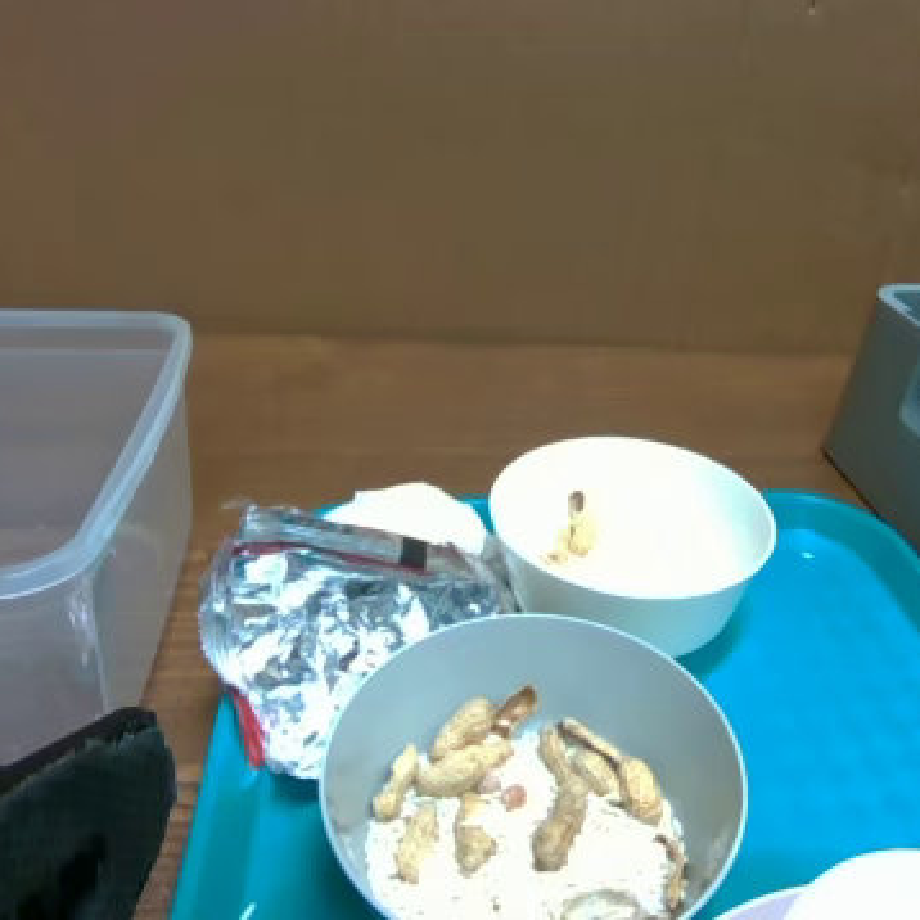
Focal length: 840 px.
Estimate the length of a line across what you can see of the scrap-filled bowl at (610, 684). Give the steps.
Physical size ≈ 12.0 cm
Edges: (325, 765), (743, 765)
Size in the image = 743 − 325 = 418 px
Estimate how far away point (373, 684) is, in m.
0.258
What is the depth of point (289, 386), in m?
0.527
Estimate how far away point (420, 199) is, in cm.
56.5
